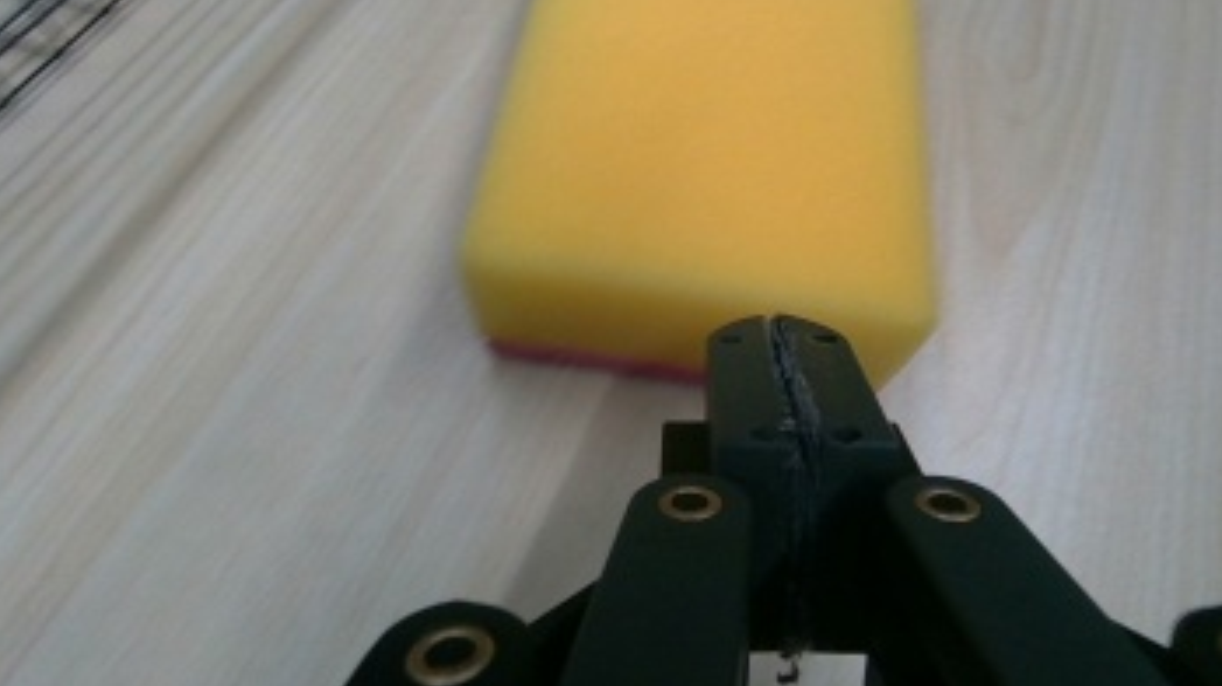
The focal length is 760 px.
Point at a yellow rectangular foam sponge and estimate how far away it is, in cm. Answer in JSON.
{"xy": [702, 194], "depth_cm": 10.4}
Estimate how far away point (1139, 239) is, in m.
0.16
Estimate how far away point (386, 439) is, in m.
0.12
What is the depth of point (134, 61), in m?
0.15
